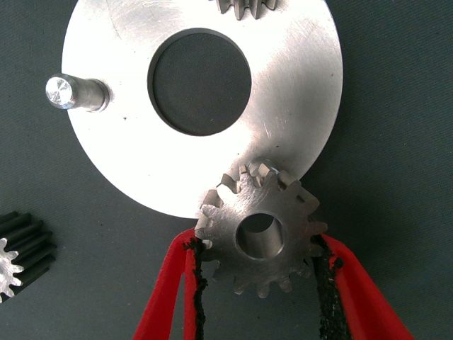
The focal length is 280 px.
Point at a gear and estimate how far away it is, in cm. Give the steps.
Location: (262, 236)
Edge pixels: (215, 189), (307, 274)
Span in the image = √((307 - 215)² + (274 - 189)²) = 125 px
True span ≈ 4.0 cm
Distance from the camera = focal length × true span / span in the image = 280 × 4.0 / 125 = 9.0 cm
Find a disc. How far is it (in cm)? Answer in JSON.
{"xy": [296, 92], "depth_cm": 12.9}
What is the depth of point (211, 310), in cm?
16.0
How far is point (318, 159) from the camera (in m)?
0.14
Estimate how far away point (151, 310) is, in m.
0.06
